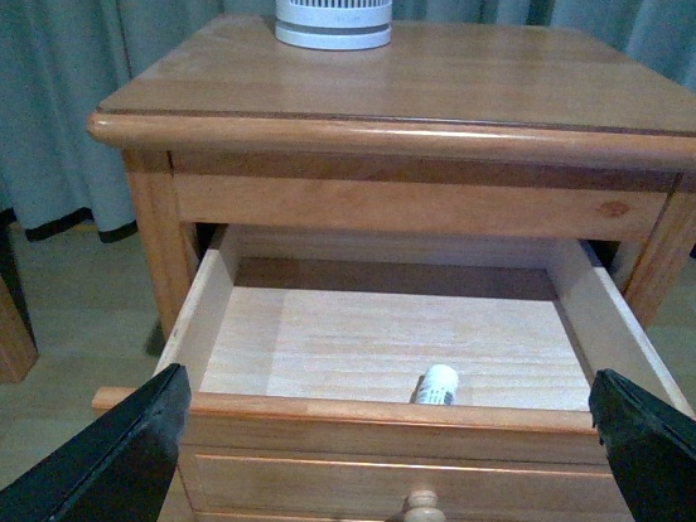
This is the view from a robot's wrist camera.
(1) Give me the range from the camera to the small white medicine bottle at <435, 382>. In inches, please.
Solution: Close to 15.4 inches.
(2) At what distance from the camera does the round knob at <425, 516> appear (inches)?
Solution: Close to 11.6 inches.
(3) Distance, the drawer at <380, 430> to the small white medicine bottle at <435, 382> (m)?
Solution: I'd say 0.132 metres.
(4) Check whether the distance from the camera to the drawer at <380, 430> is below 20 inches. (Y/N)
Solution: Y
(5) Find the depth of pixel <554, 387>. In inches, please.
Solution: Maybe 16.8 inches.
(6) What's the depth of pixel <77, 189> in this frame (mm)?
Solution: Pixel <77, 189> sits about 1084 millimetres away.
